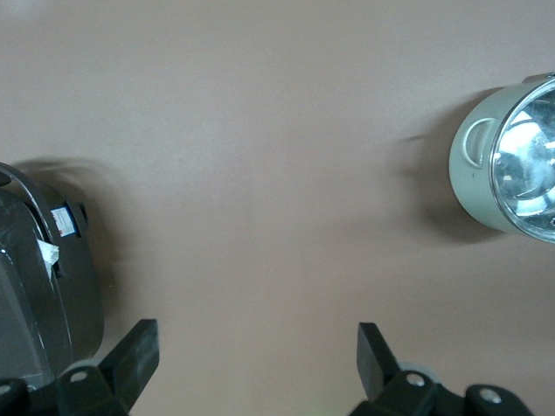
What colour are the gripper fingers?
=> The gripper fingers are black.
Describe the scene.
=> A plain, light surface has a rounded black object at the left edge and a pot with a clear lid at the right edge, both partly cut off. The two dark fingers of a gripper reach in from the bottom. The space between the objects is empty.
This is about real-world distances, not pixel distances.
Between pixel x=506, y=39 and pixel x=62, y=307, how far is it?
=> 32.5 in
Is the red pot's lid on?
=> The pot is pale green rather than red, and its clear lid is on.
